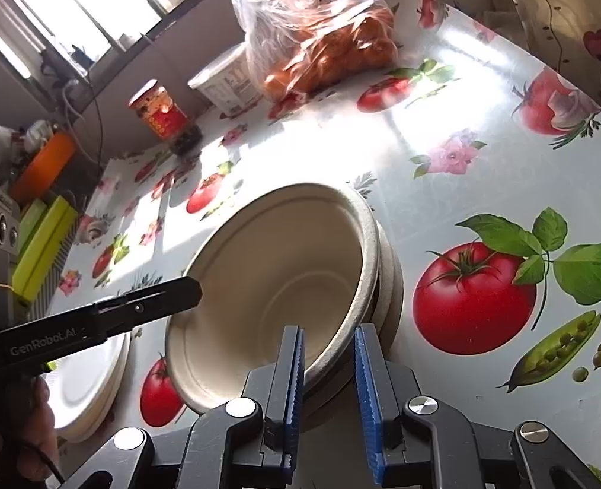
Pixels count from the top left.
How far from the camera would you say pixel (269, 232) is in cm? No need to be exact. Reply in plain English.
Roughly 22 cm.
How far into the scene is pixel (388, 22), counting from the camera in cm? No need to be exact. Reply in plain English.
Close to 39 cm.
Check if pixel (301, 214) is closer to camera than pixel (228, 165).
yes
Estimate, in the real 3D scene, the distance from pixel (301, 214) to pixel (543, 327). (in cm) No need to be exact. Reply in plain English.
My estimate is 14 cm.
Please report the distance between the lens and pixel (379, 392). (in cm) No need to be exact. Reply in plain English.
It's roughly 8 cm from the lens.
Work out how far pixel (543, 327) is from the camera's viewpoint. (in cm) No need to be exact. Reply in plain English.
Roughly 14 cm from the viewpoint.
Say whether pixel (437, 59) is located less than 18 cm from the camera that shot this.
no
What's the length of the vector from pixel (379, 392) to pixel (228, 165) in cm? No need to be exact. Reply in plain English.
I get 42 cm.
